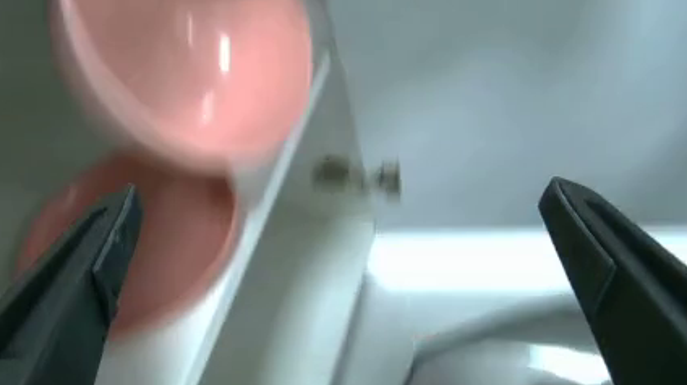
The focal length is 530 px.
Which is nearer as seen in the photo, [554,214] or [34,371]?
[34,371]

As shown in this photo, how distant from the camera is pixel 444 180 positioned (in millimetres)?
601

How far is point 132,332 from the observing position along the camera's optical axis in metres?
0.326

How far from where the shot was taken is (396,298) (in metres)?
0.783

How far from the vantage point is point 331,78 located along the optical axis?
20.14 inches

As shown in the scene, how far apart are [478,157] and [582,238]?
47.0cm

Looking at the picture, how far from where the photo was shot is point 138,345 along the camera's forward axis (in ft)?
1.079

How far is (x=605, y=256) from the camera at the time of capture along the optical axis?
10.5 centimetres

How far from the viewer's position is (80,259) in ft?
0.315

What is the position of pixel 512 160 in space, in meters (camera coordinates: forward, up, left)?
(0.569, 0.032, -0.176)

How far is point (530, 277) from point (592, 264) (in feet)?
2.329

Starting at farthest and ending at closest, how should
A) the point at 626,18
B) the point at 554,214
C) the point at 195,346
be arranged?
1. the point at 626,18
2. the point at 195,346
3. the point at 554,214

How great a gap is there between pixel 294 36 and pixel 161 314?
0.190 metres

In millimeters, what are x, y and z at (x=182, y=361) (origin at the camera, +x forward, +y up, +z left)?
(319, -105, 100)

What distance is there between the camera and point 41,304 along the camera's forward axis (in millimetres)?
85

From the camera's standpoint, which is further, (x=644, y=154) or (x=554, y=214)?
(x=644, y=154)

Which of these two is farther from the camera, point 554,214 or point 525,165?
point 525,165

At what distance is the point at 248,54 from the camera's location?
12.29 inches

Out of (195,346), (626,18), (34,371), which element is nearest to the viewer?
(34,371)

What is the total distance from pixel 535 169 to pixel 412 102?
0.158m

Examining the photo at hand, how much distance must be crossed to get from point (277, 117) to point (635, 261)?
0.222 metres

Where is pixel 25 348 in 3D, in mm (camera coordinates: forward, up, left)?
(76, -24, 49)

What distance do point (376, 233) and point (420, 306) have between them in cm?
16.4
